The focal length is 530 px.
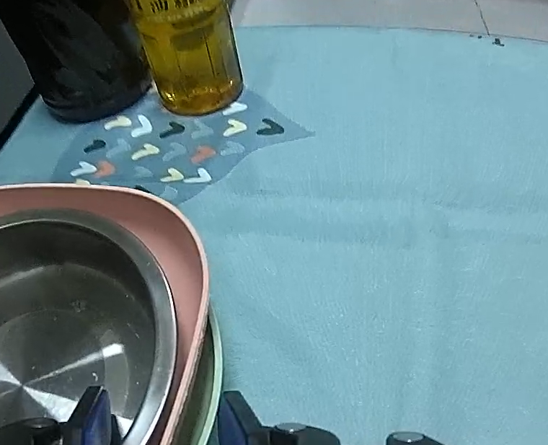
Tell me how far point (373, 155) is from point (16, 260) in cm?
19.1

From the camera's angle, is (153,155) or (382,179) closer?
(382,179)

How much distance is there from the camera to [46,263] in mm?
177

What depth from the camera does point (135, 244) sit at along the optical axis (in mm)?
156

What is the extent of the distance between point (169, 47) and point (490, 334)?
0.224 m

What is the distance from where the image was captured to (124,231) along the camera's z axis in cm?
15.9

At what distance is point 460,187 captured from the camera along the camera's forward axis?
0.885 feet

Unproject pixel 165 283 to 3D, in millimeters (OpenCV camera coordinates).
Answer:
(-30, 17, 145)

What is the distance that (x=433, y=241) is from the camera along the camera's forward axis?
24.9 cm

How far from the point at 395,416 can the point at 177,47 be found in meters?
0.223

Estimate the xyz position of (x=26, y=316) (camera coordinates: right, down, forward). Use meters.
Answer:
(-0.087, 0.033, 0.174)

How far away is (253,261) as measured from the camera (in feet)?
0.825

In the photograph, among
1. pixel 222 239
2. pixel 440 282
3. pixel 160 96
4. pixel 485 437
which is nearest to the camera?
pixel 485 437

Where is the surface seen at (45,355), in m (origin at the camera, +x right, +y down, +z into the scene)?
(-0.076, 0.044, 0.165)

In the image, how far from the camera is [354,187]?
0.901 feet

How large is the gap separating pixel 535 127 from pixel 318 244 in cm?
16.1

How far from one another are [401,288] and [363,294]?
0.018 m

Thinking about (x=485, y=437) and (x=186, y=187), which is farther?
(x=186, y=187)

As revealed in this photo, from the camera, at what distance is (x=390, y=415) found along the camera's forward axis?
0.198 meters

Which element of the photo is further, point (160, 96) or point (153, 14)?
point (160, 96)

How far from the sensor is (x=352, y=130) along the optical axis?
30.3cm

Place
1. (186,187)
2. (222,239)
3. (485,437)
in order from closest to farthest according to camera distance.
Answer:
(485,437) → (222,239) → (186,187)

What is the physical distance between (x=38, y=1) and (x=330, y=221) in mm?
205
